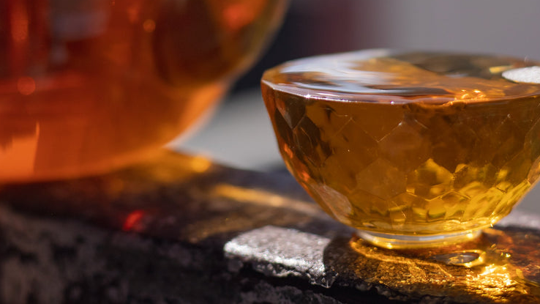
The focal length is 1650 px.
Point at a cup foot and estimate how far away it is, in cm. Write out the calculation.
Location: (418, 239)
Edge pixels: (355, 233), (481, 235)
Size in pixels = sqrt((481 - 355)**2 + (235 - 233)**2) = 126 px
Real size ~ 3.0 cm
Depth = focal length * real size / size in pixels = 1650 * 3.0 / 126 = 39.3 cm
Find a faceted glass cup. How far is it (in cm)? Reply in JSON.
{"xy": [418, 138], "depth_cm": 37.3}
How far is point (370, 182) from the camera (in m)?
0.382
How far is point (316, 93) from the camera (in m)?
0.383
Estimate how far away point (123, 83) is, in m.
0.441
